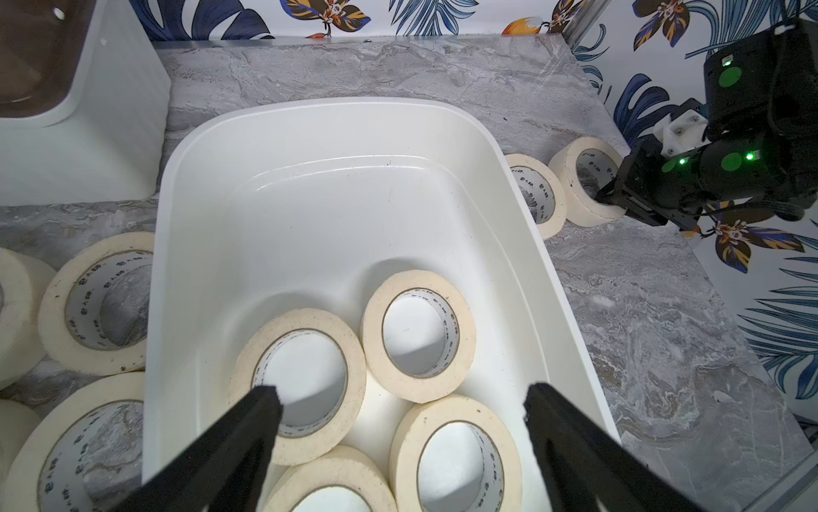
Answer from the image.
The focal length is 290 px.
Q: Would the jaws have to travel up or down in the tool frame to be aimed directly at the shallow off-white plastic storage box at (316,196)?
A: down
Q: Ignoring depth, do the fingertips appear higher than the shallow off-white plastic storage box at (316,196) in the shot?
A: no
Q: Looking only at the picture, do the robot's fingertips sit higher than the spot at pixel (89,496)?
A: yes
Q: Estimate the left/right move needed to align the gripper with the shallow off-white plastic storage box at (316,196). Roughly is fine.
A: left by 4 inches
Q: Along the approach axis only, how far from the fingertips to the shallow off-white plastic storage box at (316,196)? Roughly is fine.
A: ~11 inches
